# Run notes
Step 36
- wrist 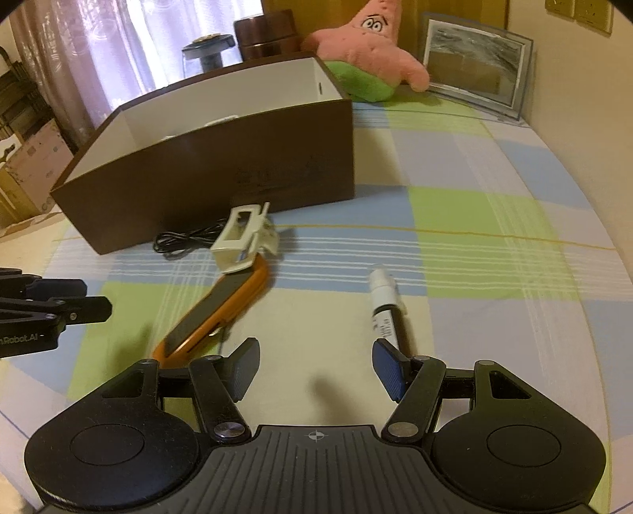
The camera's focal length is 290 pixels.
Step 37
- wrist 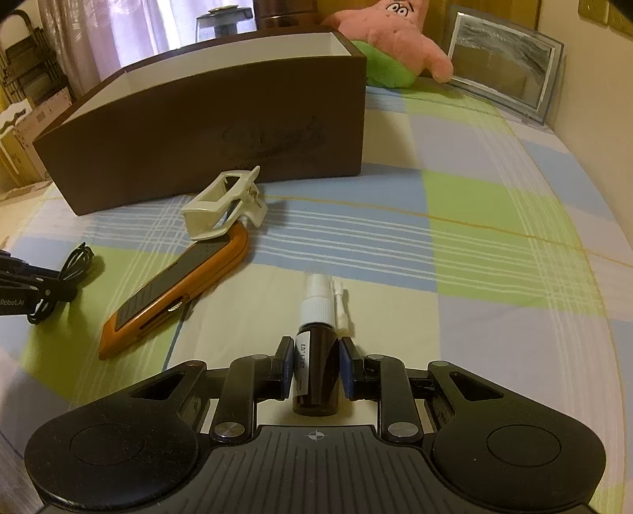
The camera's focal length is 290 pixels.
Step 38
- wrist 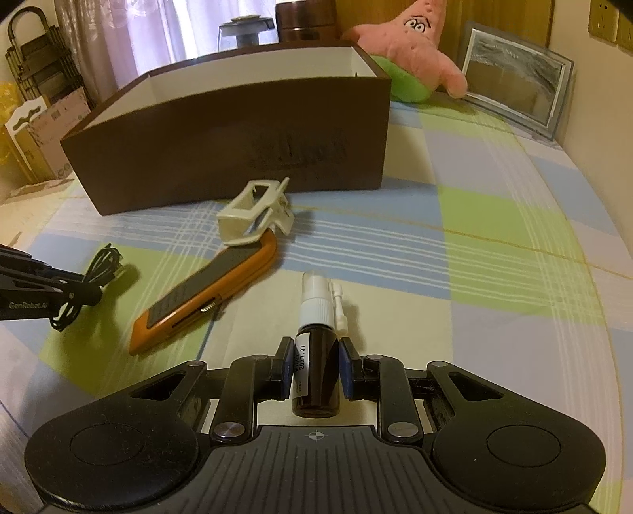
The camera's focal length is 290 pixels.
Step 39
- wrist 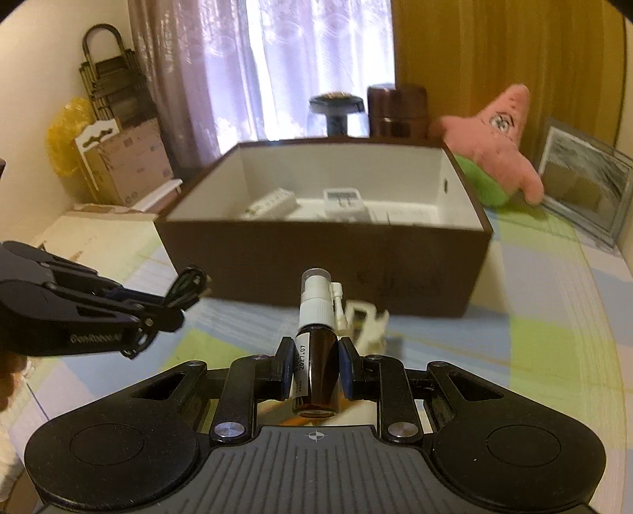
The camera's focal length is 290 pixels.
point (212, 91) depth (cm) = 148
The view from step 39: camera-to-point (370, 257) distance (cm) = 27
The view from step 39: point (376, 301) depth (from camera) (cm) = 30
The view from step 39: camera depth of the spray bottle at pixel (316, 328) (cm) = 14
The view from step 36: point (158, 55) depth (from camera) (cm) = 107
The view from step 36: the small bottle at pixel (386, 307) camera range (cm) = 22
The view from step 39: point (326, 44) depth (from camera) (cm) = 112
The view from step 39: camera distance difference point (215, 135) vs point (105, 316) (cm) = 158
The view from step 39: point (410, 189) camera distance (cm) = 46
